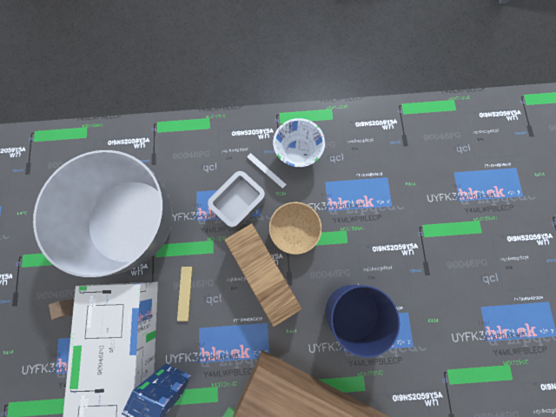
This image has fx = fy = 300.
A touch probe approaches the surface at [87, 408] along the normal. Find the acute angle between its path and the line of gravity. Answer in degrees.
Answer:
0°
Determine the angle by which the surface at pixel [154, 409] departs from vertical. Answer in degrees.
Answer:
90°
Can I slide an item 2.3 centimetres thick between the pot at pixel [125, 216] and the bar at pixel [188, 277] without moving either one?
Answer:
Yep
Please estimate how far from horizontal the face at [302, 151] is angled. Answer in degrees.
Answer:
0°
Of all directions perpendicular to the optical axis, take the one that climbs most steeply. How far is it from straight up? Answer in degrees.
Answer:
78°
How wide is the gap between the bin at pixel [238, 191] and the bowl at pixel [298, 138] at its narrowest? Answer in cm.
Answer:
5.5 centimetres
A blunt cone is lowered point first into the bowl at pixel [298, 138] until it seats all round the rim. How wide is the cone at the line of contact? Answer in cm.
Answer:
7.8 centimetres
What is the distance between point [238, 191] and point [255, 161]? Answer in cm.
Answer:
6.3 centimetres
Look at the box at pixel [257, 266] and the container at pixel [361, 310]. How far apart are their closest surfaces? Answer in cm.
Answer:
3.8 centimetres
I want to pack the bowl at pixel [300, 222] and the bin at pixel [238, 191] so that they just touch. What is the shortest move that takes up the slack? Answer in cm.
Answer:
2.9 centimetres
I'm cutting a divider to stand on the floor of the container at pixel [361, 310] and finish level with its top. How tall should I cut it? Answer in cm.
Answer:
7.9 centimetres
